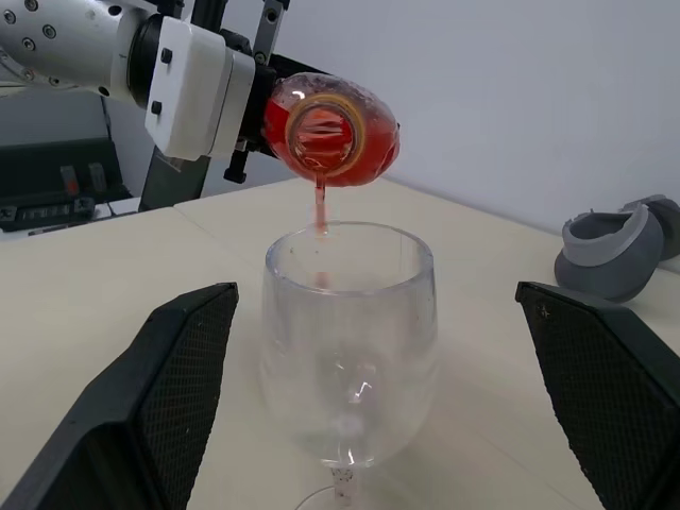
The spot at (528, 305): less than 20 cm from camera? Write 1 for yes and 0 for no.
1
I'd like the distance from the camera to the spot at (37, 37).
20.1 cm
How far back from the lens is the spot at (180, 311)?
7.5 cm
